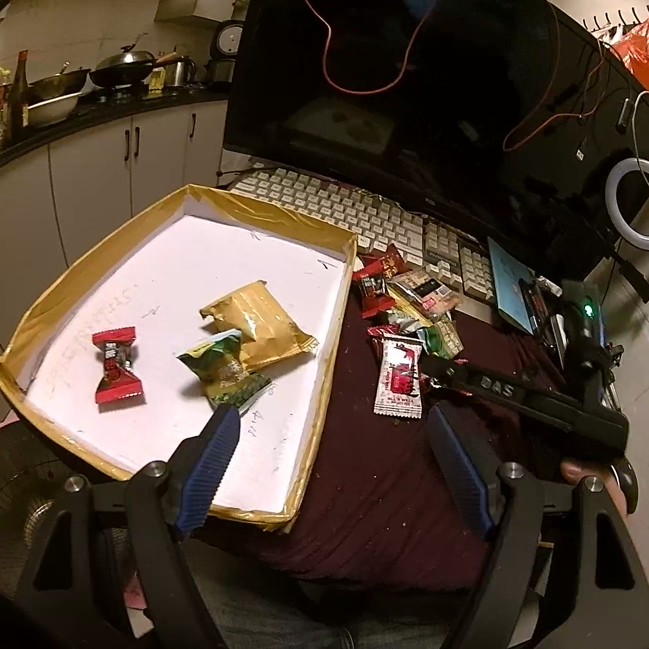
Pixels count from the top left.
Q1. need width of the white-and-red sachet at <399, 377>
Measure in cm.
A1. It measures about 3.3 centimetres.

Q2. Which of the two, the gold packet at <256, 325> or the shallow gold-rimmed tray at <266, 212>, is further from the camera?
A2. That would be the shallow gold-rimmed tray.

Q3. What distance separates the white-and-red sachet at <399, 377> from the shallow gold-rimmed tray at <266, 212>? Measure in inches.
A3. About 9.5 inches, straight-line.

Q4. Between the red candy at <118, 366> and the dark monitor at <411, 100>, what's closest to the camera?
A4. The red candy is nearer.

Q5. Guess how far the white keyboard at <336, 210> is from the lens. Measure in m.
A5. Roughly 0.401 metres.

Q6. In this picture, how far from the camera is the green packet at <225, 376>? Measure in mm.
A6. Maybe 187 millimetres.

